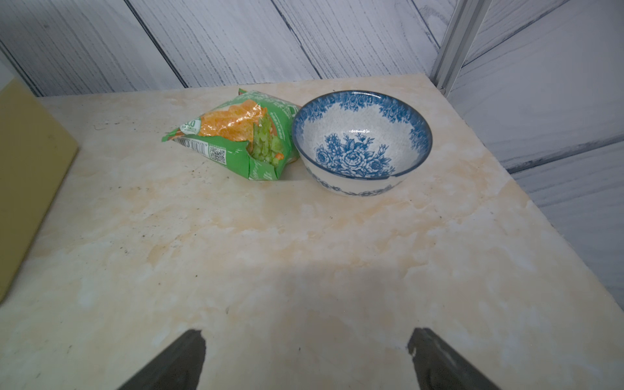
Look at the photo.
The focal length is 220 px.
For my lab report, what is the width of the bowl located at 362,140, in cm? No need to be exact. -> 11
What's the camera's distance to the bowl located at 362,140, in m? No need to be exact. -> 0.23
